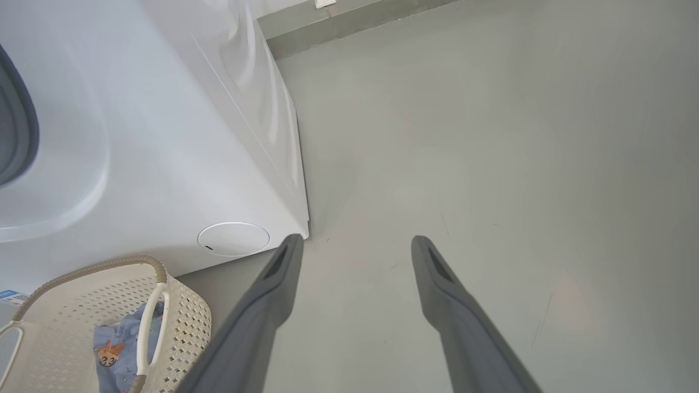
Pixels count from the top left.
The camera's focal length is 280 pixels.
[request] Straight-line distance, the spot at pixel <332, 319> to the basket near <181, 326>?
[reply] about 20.2 centimeters
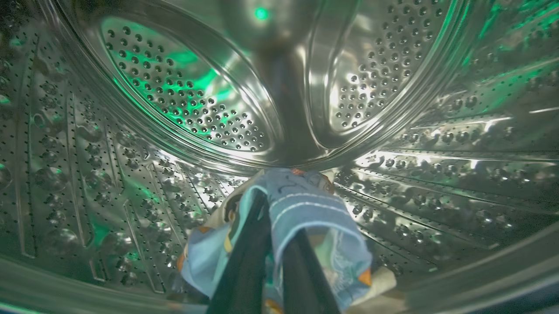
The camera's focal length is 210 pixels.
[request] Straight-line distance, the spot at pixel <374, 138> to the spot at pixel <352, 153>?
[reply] about 4.0 centimeters
